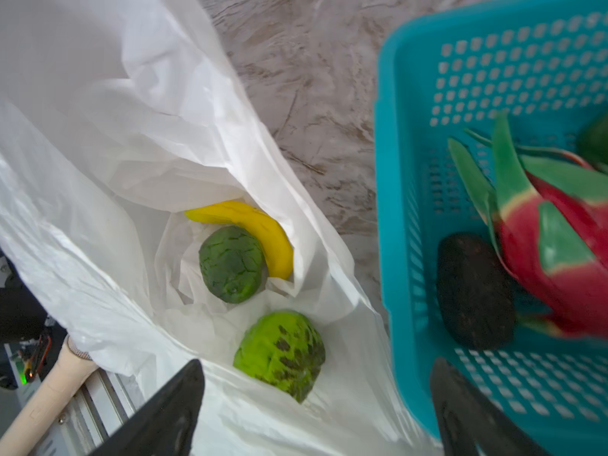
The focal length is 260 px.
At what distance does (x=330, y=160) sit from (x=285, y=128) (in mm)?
77

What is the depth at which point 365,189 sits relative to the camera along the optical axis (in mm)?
279

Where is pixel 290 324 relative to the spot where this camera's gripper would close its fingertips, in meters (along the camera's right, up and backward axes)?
(-0.014, -0.021, -0.107)

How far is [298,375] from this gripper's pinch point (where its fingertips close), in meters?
0.11

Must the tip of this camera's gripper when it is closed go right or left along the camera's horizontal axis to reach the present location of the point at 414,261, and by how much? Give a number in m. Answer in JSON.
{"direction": "right", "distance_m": 0.075}

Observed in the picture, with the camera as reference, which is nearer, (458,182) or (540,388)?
(540,388)

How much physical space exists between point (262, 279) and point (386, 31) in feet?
1.08

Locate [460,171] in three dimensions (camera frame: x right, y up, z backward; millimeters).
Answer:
(156, 52, -244)

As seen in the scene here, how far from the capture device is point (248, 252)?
0.24 m

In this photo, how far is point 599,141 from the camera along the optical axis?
7.29 inches

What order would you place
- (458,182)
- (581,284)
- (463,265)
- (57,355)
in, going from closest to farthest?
(581,284), (463,265), (458,182), (57,355)

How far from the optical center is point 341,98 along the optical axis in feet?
1.04

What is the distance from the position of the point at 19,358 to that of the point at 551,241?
0.59m

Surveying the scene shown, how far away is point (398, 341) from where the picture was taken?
0.464 ft

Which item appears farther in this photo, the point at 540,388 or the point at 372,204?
the point at 372,204

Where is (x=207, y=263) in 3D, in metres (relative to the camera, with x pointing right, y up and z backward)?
(-0.086, -0.029, -0.234)

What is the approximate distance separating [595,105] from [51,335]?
64.4cm

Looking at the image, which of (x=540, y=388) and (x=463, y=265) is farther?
(x=463, y=265)

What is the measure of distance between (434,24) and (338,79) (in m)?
0.15

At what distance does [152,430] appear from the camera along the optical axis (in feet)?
0.22

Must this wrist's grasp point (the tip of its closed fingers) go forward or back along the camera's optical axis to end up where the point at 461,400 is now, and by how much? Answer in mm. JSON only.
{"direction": "back", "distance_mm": 23}

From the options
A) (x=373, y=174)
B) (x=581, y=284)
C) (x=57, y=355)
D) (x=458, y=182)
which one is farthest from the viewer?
(x=57, y=355)

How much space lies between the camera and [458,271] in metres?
0.19

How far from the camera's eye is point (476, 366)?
17.6 centimetres

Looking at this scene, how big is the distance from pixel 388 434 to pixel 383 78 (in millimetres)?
273

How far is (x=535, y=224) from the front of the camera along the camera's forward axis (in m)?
0.16

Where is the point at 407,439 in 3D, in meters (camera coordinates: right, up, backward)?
(0.089, -0.167, -0.212)
